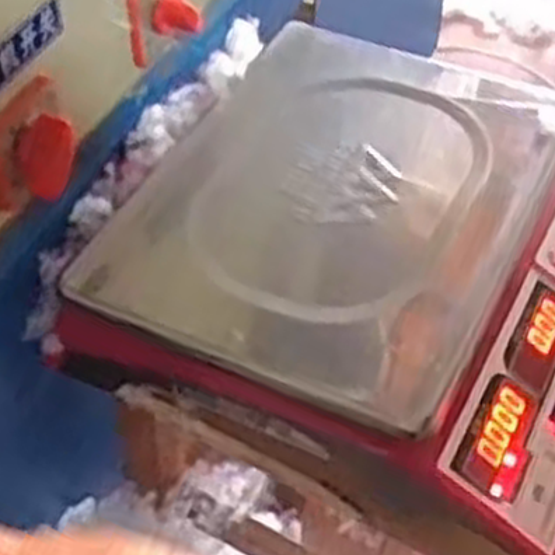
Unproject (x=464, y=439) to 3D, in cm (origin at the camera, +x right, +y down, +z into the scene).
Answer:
(9.9, 8.5, 58.7)

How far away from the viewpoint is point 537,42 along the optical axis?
165.9cm

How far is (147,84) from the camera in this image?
0.72 metres

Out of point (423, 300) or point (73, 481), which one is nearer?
point (423, 300)

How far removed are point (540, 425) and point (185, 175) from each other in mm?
262

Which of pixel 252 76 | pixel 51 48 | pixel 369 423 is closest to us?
pixel 369 423

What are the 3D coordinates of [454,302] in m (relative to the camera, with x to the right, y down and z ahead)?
(0.100, 0.014, 0.620)

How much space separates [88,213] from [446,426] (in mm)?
248

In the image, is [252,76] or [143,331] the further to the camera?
[252,76]

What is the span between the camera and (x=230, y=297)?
608mm

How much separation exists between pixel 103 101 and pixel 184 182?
7.8cm

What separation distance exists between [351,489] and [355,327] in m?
0.10

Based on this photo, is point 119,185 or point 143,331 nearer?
point 143,331

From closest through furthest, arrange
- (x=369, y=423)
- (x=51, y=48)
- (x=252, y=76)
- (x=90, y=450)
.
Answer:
(x=369, y=423), (x=51, y=48), (x=252, y=76), (x=90, y=450)

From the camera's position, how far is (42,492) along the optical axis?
0.85 m

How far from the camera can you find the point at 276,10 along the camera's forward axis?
1.52 meters

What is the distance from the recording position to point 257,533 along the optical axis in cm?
80.0

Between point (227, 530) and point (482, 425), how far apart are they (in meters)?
0.27

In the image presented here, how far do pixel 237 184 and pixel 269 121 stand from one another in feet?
0.21

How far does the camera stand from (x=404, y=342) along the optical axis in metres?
0.59

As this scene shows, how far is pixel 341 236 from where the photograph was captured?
2.131 feet

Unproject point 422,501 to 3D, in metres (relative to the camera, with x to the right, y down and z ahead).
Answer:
(0.079, 0.121, 0.604)

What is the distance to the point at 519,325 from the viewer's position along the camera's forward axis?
644 millimetres
